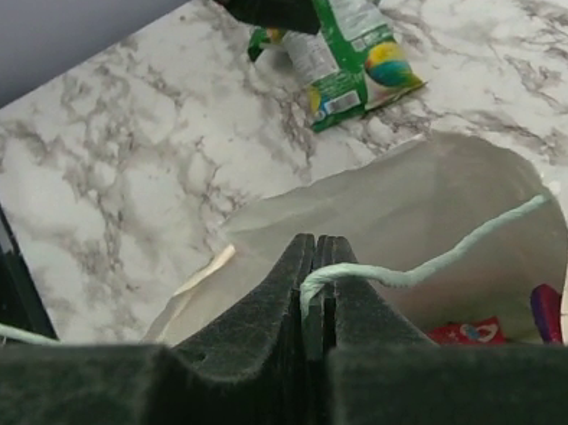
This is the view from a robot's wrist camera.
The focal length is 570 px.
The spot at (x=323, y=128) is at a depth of 0.603 m.
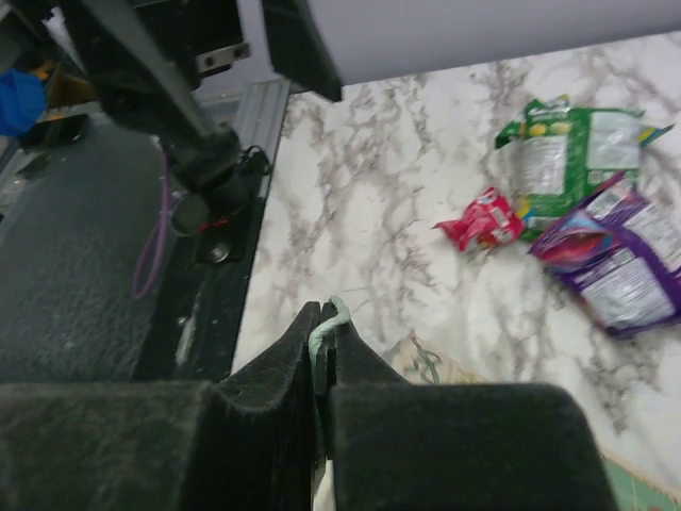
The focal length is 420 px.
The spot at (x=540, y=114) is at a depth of 0.448 m.
